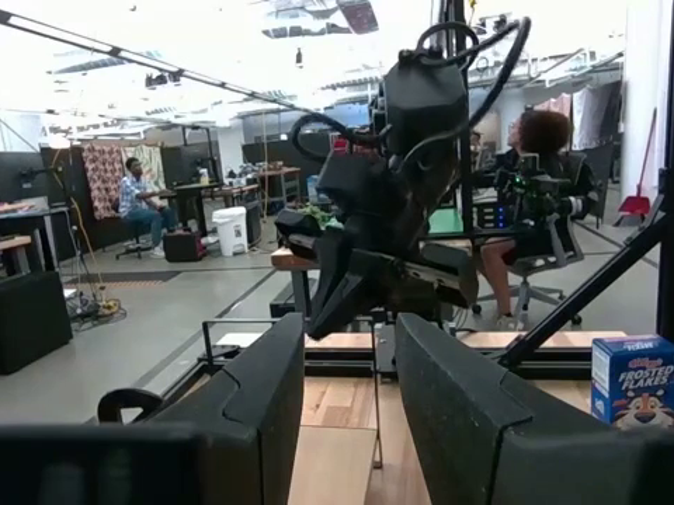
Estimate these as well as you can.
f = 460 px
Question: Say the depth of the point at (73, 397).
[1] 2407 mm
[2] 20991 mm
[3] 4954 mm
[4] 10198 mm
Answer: 1

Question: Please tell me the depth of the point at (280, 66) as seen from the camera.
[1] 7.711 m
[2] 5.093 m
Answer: 2

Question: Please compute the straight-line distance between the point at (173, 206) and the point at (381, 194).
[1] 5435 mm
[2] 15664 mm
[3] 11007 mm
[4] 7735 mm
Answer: 1

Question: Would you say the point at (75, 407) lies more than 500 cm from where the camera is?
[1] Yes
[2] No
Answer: 2

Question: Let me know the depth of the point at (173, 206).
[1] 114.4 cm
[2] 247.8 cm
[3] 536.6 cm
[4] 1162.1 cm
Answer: 3

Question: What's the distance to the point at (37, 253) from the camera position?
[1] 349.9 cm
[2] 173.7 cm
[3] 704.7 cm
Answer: 1

